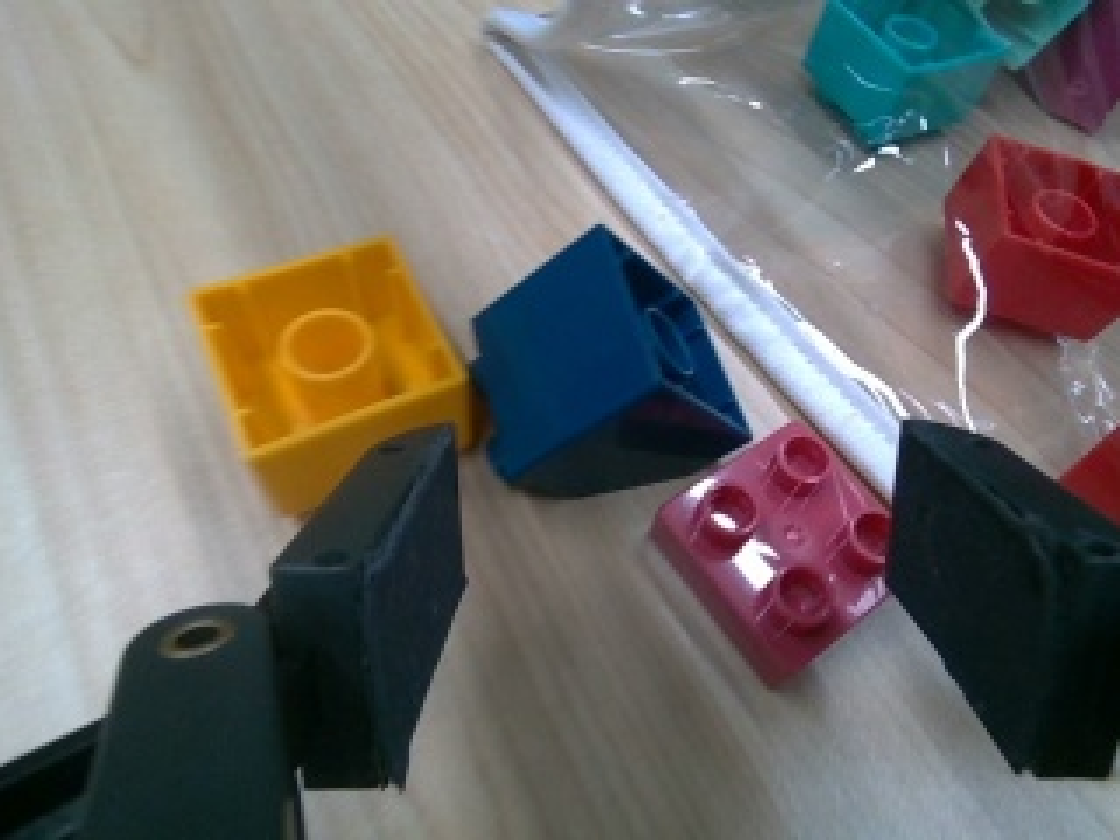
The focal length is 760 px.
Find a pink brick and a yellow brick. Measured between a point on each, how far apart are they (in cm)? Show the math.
Pink brick: at (778, 547), depth ~ 11.6 cm
Yellow brick: at (334, 365), depth ~ 11.7 cm
Difference across the image ~ 7.4 cm
Depth difference = 11.7 - 11.6 = 0.1 cm
Total distance = sqrt(difference across the image**2 + depth difference**2) = sqrt(7.4**2 + 0.1**2) = 7.4 cm
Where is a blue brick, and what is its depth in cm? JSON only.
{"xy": [600, 358], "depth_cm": 11.3}
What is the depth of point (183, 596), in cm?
11.2
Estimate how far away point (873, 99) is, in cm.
17.6
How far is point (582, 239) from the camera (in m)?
0.118
